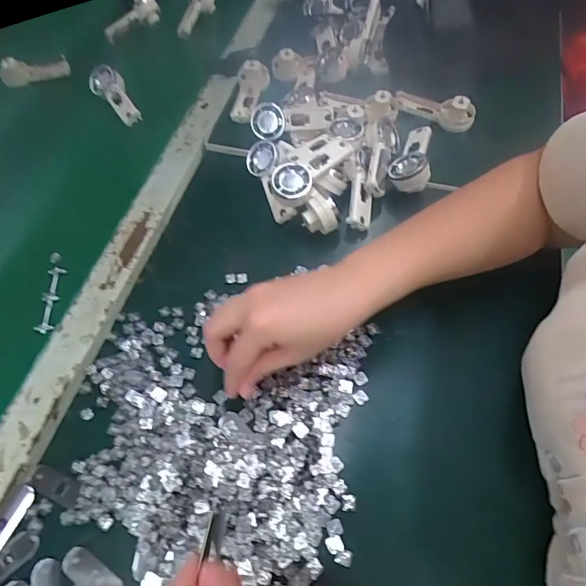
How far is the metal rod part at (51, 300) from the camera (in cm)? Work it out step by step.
Opposite edges: (59, 267), (41, 334)
Real size ~ 7.1 cm
Size in pixels = sqrt((59 - 41)**2 + (334 - 267)**2) = 69 px
Focal length ~ 420 px
Distance from the camera = focal length * real size / size in pixels = 420 * 7.1 / 69 = 43.2 cm
